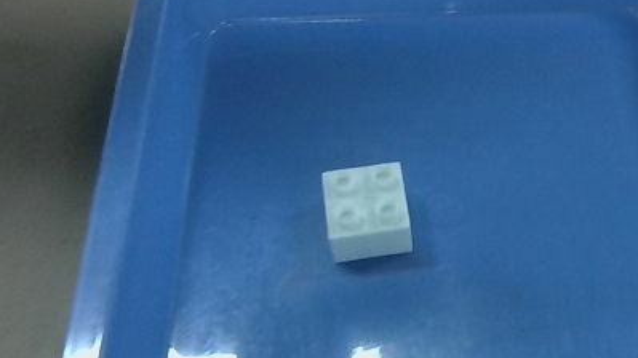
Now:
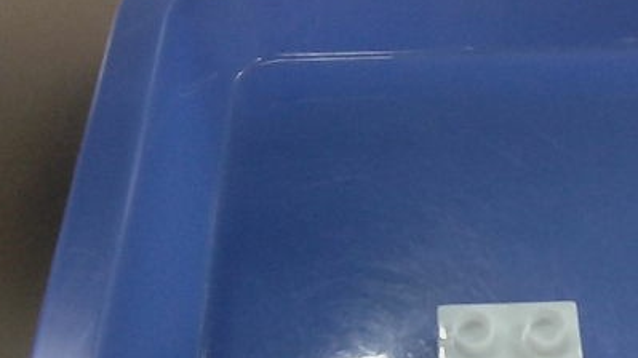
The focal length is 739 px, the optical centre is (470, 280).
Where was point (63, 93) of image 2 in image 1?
[103, 45]
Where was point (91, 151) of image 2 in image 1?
[129, 71]
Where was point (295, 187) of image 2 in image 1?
[248, 98]
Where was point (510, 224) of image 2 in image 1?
[376, 118]
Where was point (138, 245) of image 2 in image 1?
[157, 122]
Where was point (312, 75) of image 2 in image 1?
[259, 33]
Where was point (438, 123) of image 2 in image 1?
[336, 61]
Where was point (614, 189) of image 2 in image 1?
[440, 98]
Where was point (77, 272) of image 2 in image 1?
[125, 133]
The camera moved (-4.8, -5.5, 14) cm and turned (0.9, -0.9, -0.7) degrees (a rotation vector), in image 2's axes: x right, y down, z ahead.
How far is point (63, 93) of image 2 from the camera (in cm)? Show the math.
Same point in image 1: (103, 45)
Lens distortion: small
With the camera's turn undone = (103, 45) rotated by (-0.9, 0.9, 0.7) degrees = (122, 55)
Parallax in x = 122 − 63 = 59 px
Pixels from centre = 122 − 470 = -348 px
Depth = (focal length × move right − pixels from centre × move ahead) / parallax = (739 × (-4.8) − (-348) × 14) / 59 = (-3547.2 − (-4872)) / 59 = 1324.8 / 59 = 22.5 cm
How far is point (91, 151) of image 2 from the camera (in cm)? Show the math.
Same point in image 1: (129, 71)
Lens distortion: small
With the camera's turn undone = (129, 71) rotated by (-0.9, 0.9, 0.7) degrees = (147, 81)
Parallax in y = 81 − 151 = -70 px
Pixels from centre = 81 − 280 = -199 px
Depth = (focal length × move down − pixels from centre × move ahead) / parallax = (739 × (-5.5) − (-199) × 14) / (-70) = (-4064.5 − (-2786)) / (-70) = -1278.5 / (-70) = 18.3 cm
